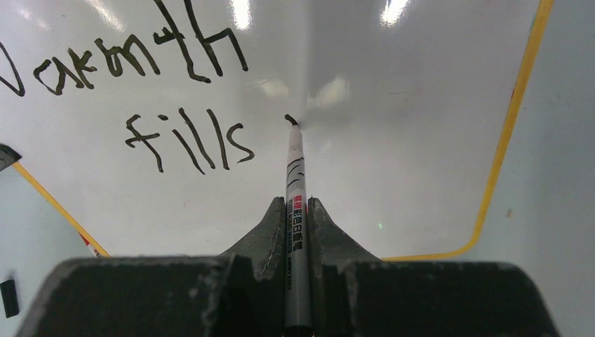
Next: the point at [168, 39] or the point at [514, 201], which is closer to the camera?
The point at [168, 39].

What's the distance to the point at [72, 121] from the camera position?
19.7 centimeters.

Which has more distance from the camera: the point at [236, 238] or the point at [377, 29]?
The point at [236, 238].

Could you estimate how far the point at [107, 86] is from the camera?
18.1 centimeters.

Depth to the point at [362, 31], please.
16.2 centimeters.

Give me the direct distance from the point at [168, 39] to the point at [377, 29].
11.4 centimeters.

